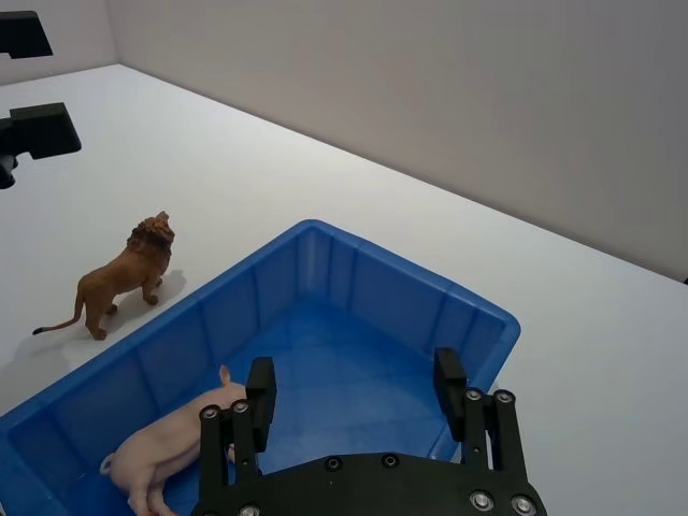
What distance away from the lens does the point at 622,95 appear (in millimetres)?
387

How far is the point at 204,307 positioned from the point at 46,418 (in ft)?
0.32

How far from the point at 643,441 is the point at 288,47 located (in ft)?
1.89

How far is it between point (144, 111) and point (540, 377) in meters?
0.64

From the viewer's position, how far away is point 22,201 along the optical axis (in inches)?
17.39

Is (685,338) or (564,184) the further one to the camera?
(564,184)

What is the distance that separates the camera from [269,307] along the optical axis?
1.077ft

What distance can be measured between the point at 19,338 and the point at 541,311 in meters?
0.42

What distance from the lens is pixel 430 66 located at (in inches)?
18.78

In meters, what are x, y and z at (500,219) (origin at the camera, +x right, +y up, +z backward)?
(0.184, 0.045, -0.491)

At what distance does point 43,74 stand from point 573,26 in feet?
2.65

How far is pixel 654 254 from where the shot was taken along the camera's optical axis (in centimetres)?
43.8

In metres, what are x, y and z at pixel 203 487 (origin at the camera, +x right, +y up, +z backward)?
(-0.040, -0.067, -0.122)

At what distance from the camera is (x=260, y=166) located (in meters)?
0.54

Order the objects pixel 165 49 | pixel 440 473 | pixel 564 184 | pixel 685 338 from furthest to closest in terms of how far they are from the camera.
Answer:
pixel 165 49 → pixel 564 184 → pixel 685 338 → pixel 440 473

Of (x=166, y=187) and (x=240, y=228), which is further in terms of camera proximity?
(x=166, y=187)

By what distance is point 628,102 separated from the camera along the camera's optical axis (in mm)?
388

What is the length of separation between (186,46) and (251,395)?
70.0 centimetres

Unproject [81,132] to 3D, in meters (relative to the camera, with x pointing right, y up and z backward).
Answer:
(-0.355, 0.171, -0.571)

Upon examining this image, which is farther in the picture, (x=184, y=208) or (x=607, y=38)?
(x=184, y=208)

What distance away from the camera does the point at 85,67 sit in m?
0.77

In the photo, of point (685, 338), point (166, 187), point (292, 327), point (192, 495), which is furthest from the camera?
point (166, 187)

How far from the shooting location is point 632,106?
388mm
